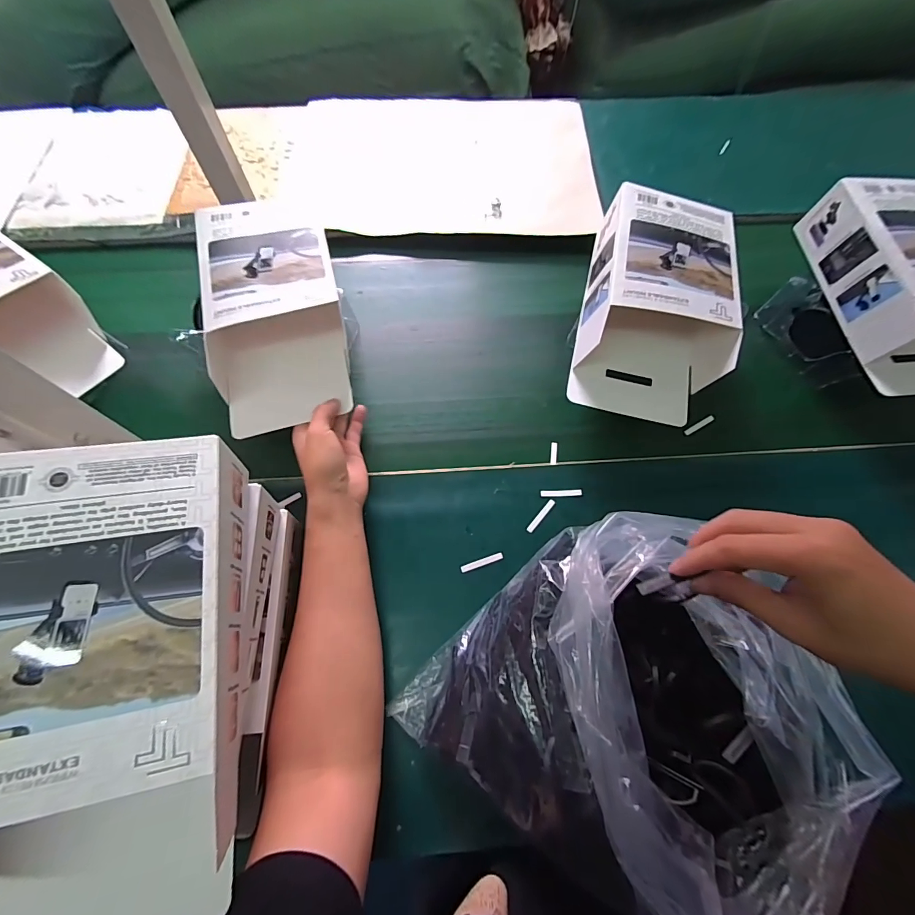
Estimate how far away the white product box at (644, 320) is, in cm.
46.2
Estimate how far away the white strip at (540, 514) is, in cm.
45.6
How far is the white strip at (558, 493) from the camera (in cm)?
46.6
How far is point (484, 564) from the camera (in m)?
0.433
